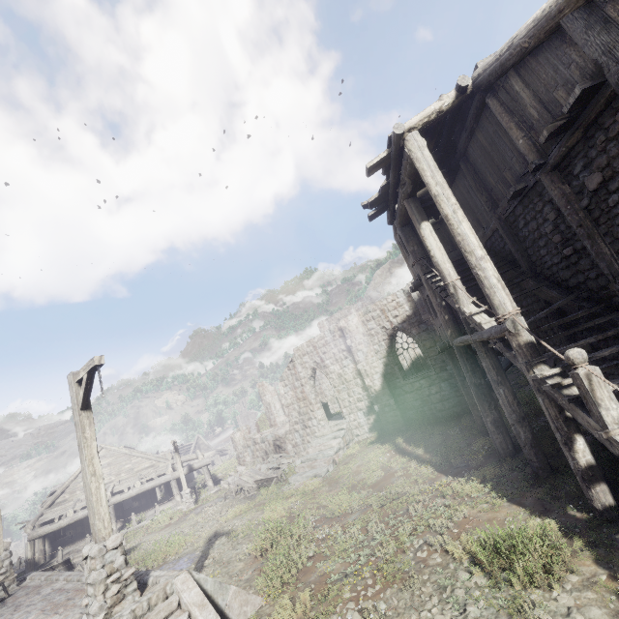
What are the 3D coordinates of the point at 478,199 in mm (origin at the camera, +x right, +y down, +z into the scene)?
(5462, -3552, 10016)

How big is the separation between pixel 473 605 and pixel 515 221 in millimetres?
8601

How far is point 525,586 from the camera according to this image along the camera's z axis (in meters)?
4.84

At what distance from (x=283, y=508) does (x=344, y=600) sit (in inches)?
328

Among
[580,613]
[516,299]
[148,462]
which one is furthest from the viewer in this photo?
[148,462]

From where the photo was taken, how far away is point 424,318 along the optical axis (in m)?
17.2

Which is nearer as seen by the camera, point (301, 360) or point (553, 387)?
point (553, 387)

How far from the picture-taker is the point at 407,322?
18.1 metres

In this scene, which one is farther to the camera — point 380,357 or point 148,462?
point 148,462

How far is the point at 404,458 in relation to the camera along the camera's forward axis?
14219mm

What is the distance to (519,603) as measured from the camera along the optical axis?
4.53 meters

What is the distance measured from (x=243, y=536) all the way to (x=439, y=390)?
11.8 m

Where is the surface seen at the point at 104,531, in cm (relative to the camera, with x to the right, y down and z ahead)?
(-416, 451, 629)

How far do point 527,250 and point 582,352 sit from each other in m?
4.81

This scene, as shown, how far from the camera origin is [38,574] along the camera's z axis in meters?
11.3

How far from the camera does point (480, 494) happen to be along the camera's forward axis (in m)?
8.07

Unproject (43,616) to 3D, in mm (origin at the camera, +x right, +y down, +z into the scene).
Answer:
(-6175, 7116, 7172)

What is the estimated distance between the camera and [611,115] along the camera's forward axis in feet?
16.5

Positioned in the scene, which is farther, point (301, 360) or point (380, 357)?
point (301, 360)

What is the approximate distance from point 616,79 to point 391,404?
1642 centimetres

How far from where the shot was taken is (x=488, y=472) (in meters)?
9.12

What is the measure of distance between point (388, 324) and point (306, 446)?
35.7 ft

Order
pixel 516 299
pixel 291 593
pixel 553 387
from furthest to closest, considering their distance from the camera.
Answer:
pixel 516 299 → pixel 291 593 → pixel 553 387
